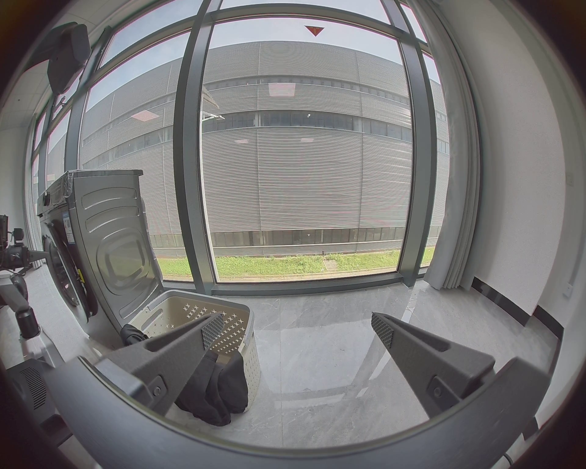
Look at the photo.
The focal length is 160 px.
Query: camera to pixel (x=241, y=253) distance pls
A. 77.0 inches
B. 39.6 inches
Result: B
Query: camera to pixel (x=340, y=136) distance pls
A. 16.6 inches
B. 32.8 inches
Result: B
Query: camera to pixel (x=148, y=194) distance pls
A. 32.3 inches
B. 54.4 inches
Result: A
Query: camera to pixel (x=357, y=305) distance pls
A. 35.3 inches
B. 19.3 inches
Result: A
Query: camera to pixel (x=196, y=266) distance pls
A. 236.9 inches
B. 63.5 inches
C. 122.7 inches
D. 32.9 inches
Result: D
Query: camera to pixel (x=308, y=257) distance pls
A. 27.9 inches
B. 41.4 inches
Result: B
